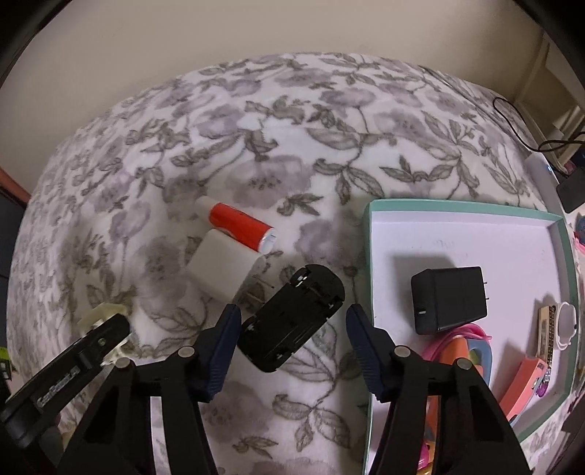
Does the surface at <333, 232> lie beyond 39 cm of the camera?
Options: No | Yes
No
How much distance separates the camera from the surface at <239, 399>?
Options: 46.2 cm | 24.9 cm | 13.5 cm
13.5 cm
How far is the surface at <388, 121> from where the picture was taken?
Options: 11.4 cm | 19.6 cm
19.6 cm
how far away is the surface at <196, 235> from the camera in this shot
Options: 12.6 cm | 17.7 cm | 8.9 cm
17.7 cm
